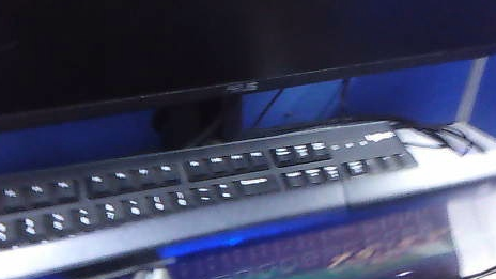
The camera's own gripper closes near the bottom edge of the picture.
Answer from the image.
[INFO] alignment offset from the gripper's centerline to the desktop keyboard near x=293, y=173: Right: 9 centimeters / down: 20 centimeters
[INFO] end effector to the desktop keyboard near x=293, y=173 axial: 27 centimeters
